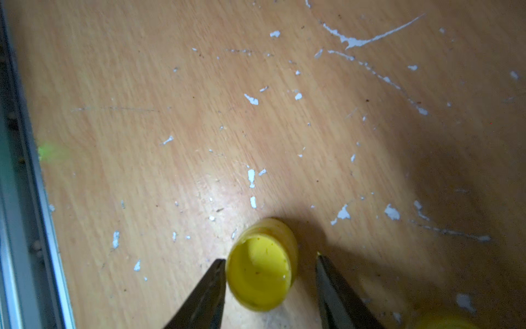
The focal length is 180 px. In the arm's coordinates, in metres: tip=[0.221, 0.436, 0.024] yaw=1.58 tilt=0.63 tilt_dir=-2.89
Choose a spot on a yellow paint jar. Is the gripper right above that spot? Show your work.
Yellow paint jar: pixel (262, 262)
Going straight down, the gripper lands at: (267, 267)
Error right in the image ~ -0.002 m
Error up in the image ~ 0.004 m
Image right, in the arm's axes = (cos(yaw), sin(yaw)) = (cos(1.58), sin(1.58)) = (-0.009, 1.000)
Image up, in the arm's axes = (-sin(yaw), cos(yaw)) = (-1.000, -0.009)
Move = error right * image right + error up * image up = -0.002 * (-0.009, 1.000) + 0.004 * (-1.000, -0.009) = (-0.004, -0.002) m
Target = tip + move = (0.221, 0.436) + (-0.004, -0.002) = (0.217, 0.434) m
Distance to move = sqrt((-0.004)**2 + (-0.002)**2) = 0.004 m
Lined up (within 0.02 m)? 0.004 < 0.02, so yes
